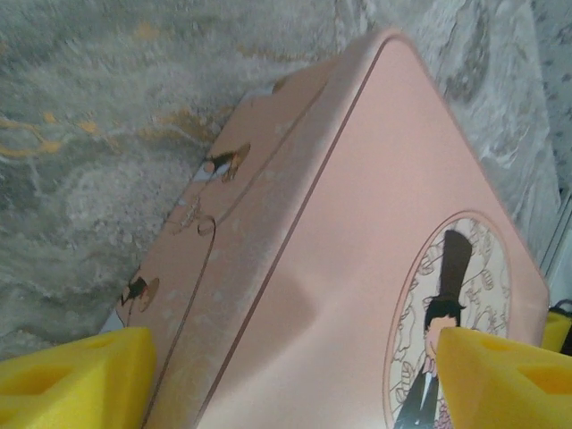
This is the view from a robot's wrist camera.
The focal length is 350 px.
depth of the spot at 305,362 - 10 cm
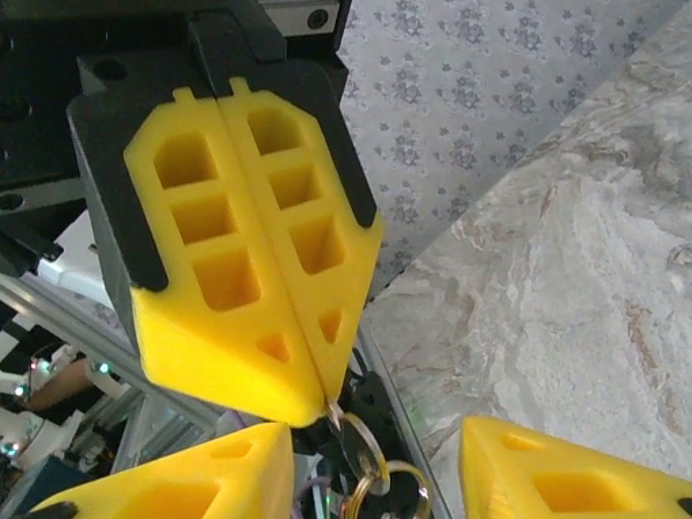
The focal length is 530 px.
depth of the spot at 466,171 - 77 cm
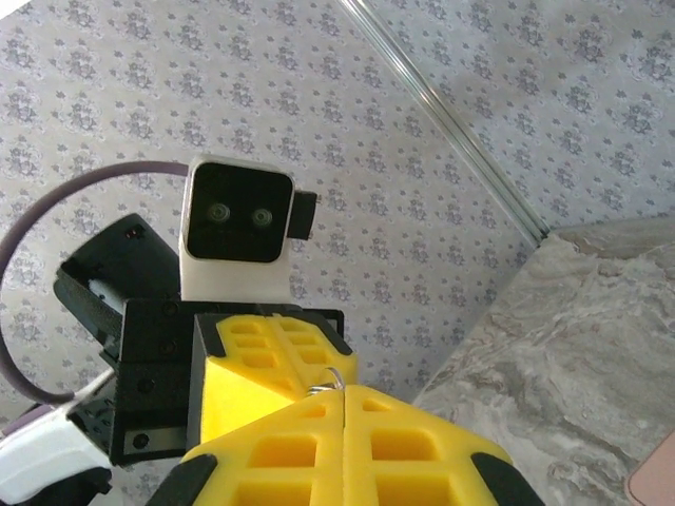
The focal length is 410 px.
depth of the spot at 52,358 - 65 cm
